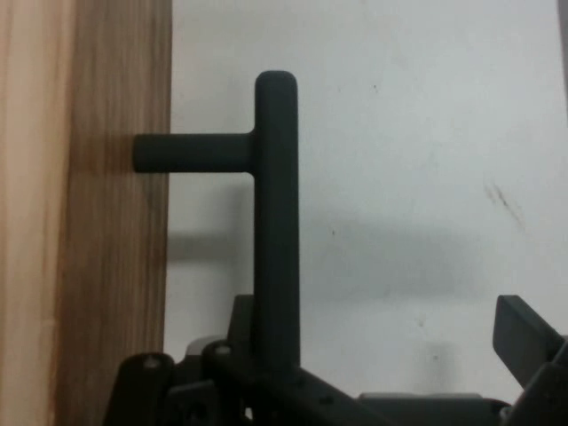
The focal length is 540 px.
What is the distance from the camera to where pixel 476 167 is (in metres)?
0.257

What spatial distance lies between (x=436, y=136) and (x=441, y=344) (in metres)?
0.098

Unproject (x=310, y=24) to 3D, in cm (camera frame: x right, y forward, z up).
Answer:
(1.3, 27.1, 9.5)

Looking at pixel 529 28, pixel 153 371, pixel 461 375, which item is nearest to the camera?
pixel 153 371

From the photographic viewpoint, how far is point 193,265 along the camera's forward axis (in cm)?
25.2

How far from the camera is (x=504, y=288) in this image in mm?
247

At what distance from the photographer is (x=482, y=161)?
0.845ft

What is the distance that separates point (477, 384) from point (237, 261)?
4.76 inches

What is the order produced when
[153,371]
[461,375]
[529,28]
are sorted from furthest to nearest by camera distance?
[529,28], [461,375], [153,371]

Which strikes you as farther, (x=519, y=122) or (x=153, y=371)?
(x=519, y=122)

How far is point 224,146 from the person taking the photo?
0.158 metres

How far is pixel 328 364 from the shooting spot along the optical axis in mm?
243

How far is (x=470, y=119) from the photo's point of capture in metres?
0.261

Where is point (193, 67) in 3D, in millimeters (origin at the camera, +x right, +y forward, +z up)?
(-46, 269, 73)

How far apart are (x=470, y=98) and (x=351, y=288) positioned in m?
0.110

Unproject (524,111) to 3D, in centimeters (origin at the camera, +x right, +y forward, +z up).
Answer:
(11.6, 26.1, 4.9)

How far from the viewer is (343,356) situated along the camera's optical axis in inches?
9.59

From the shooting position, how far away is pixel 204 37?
271mm

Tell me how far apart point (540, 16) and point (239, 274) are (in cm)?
19.6

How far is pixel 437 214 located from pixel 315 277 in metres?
0.065

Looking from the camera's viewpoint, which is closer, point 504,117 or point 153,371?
point 153,371

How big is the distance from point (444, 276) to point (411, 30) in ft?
0.402
